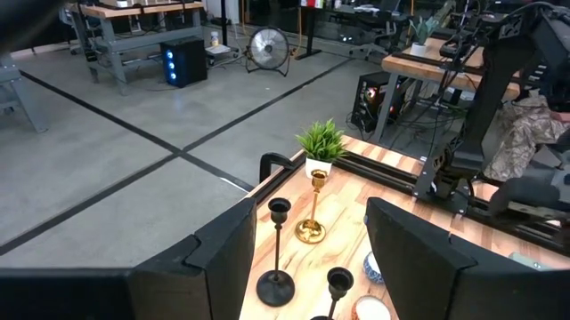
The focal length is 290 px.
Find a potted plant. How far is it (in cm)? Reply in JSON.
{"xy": [321, 139], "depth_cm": 74.8}
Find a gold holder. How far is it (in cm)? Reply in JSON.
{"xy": [309, 229], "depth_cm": 65.7}
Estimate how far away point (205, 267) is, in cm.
5.9
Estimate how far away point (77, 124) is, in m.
2.78
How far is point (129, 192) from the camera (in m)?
2.04
